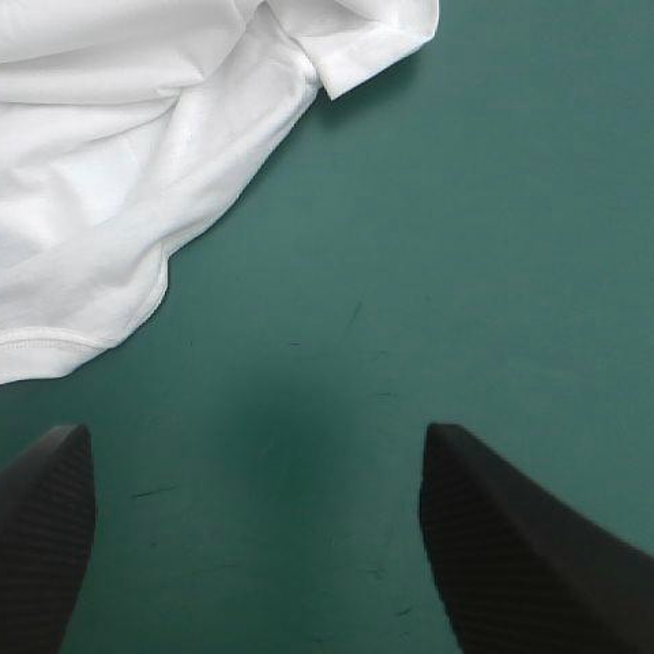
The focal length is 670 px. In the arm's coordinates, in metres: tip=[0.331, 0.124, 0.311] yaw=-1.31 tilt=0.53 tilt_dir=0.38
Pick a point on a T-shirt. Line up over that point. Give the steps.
T-shirt: pixel (18, 156)
Going straight down, the gripper lands at: (277, 431)
Offset right in the picture ≈ -0.144 m
Offset up in the picture ≈ 0.147 m
Picture right, in the arm's axes = (cos(yaw), sin(yaw)) = (cos(-1.31), sin(-1.31)) = (0.258, -0.966)
Picture up, in the arm's axes = (-sin(yaw), cos(yaw)) = (0.966, 0.258)
Move = offset right × picture right + offset up × picture up = -0.144 × (0.258, -0.966) + 0.147 × (0.966, 0.258) = (0.105, 0.177) m
Target = tip + move = (0.331, 0.124) + (0.105, 0.177) = (0.436, 0.301) m
Distance to move = √(0.105² + 0.177²) = 0.206 m
Lined up to begin with (within 0.02 m)? 0.206 ≥ 0.02, so no
